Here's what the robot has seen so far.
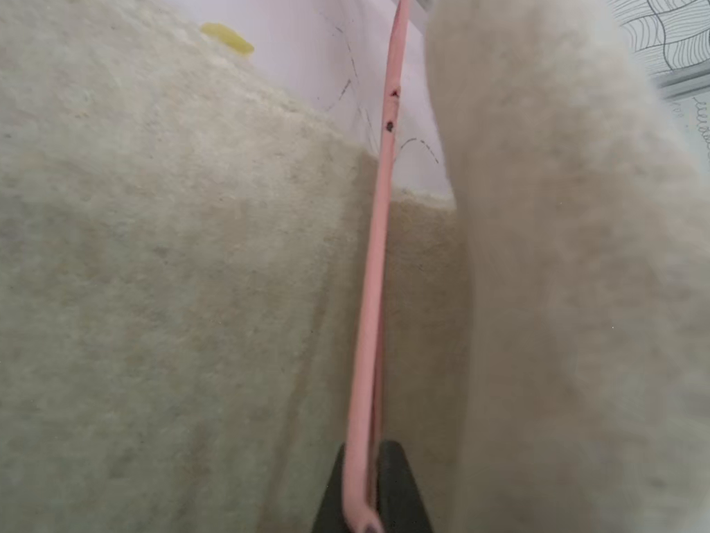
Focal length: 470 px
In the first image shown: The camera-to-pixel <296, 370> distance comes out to 6.3 in.
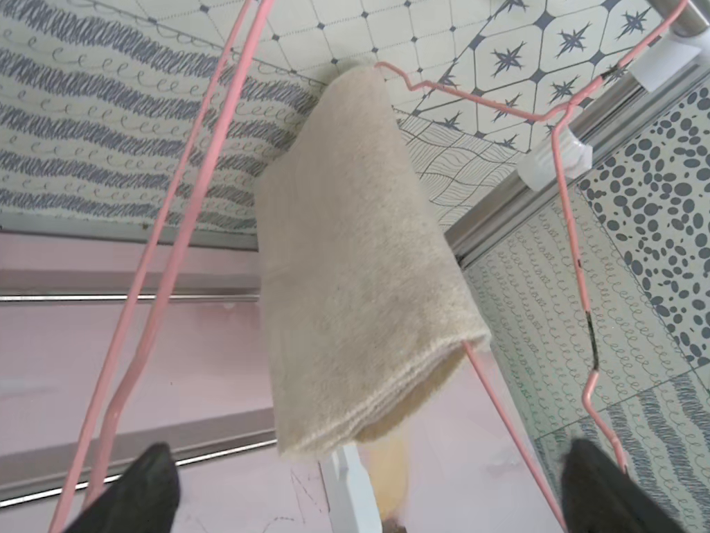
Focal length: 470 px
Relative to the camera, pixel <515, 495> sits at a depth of 28.3 in.
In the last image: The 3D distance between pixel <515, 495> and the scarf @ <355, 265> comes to 20.5 in.
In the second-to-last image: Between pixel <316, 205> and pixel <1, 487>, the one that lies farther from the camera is pixel <316, 205>.
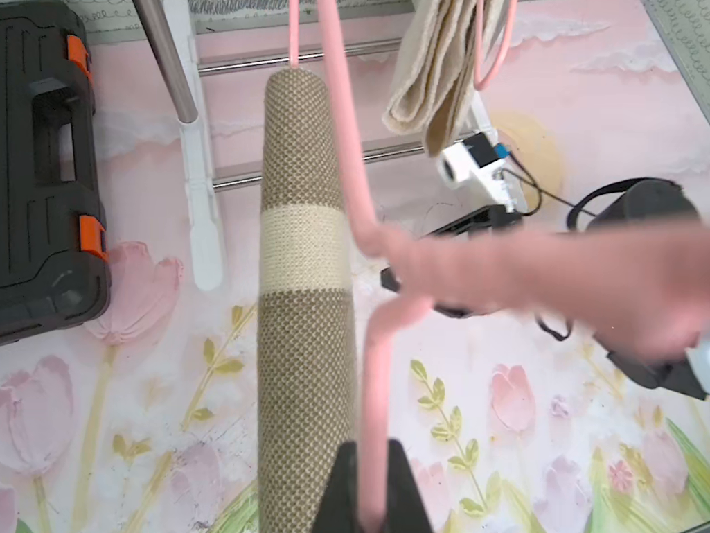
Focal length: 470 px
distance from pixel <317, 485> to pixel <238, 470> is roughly 15.1 in
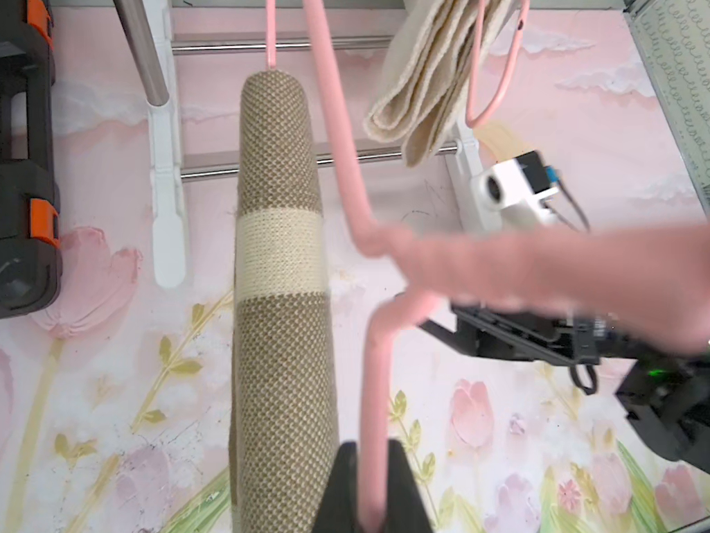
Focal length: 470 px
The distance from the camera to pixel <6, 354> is 18.8 in.
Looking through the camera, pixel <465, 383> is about 22.0 in away.
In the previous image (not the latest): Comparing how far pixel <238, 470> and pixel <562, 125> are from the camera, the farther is pixel <562, 125>.
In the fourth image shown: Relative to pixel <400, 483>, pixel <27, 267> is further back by 13.5 in.
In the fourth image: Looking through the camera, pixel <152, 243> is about 20.7 in away.
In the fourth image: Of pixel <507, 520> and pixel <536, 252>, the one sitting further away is pixel <507, 520>.
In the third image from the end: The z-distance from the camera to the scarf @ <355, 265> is 14.8 in.
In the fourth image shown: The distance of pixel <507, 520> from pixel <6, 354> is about 21.1 in.
